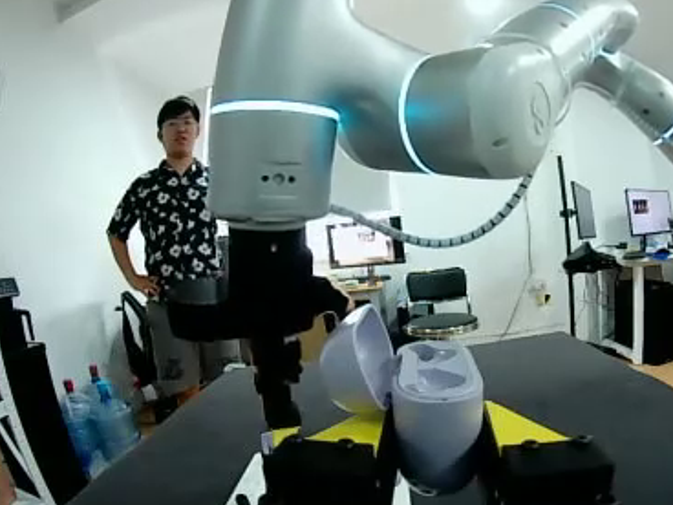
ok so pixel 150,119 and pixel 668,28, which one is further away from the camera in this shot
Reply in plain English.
From the camera's viewpoint, the farther of pixel 150,119 and pixel 668,28 is pixel 150,119.
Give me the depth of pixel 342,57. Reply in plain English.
The camera sees pixel 342,57 at a depth of 0.24 meters.
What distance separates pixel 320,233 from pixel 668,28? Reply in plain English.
The estimated distance from pixel 668,28 to pixel 320,233 is 3.09 meters.
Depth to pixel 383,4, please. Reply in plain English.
In this image, the depth of pixel 383,4 is roughly 2.06 meters.
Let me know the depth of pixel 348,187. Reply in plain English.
Pixel 348,187 has a depth from the camera of 2.96 meters.
